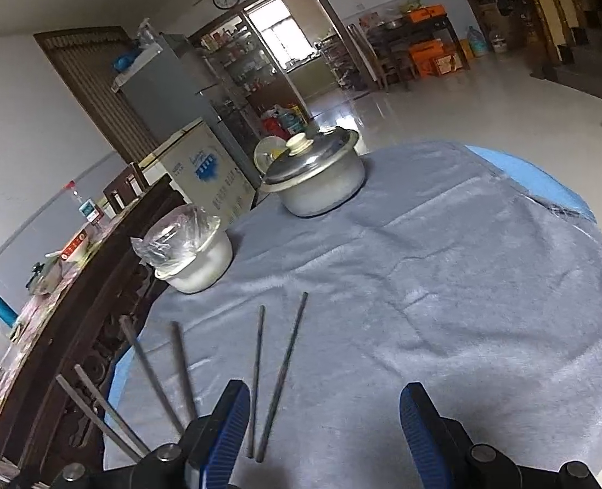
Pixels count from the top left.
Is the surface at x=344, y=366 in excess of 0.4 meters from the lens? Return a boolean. false
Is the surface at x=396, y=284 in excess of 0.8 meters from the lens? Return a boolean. false
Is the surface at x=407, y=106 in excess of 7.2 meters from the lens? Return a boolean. false
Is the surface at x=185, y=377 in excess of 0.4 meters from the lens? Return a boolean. true
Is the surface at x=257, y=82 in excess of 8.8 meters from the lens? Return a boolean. false
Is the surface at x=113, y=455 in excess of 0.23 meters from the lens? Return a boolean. true
